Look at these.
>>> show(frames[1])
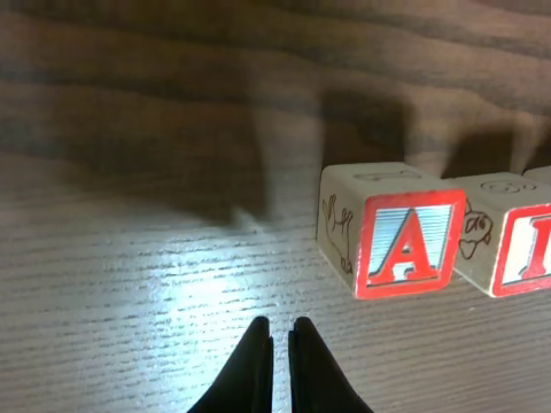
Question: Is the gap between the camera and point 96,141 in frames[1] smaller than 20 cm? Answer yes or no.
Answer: yes

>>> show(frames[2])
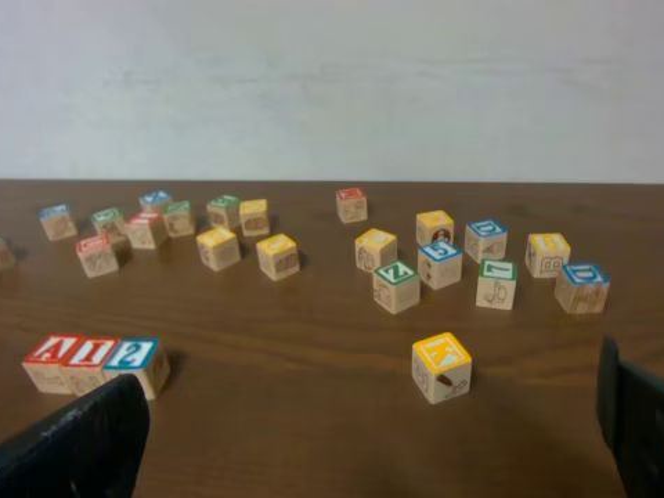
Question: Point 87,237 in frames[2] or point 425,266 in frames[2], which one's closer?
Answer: point 425,266 in frames[2]

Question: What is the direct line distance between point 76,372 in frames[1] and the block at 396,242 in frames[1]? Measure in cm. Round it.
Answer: 11

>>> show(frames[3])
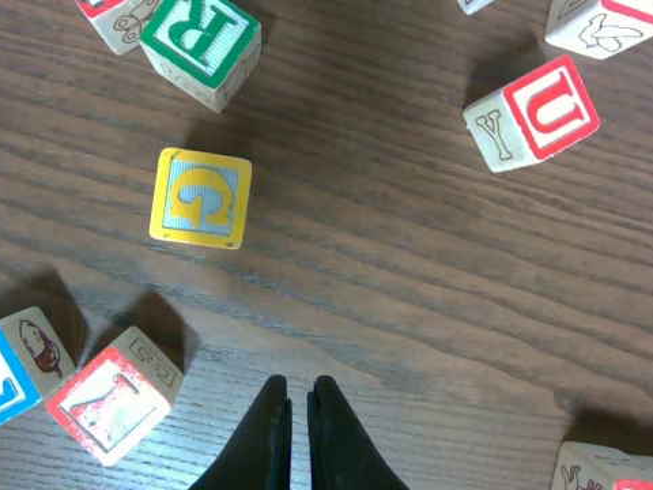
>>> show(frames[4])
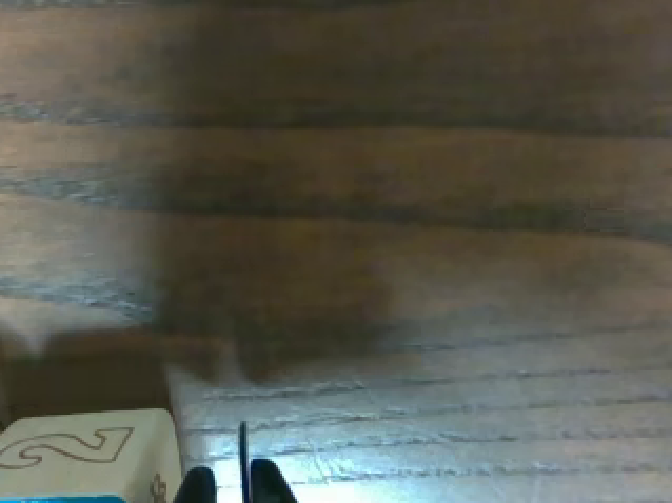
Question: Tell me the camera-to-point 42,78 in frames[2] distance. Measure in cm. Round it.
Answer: 65

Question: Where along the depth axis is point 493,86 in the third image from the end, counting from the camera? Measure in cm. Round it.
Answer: 53

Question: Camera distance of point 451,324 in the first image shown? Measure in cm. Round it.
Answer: 15

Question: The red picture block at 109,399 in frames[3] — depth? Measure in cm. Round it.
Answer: 14

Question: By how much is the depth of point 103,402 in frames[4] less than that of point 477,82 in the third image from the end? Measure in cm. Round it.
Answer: 42

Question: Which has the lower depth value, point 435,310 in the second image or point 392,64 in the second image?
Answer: point 435,310 in the second image

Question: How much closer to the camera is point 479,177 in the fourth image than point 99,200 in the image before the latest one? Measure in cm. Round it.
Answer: 5

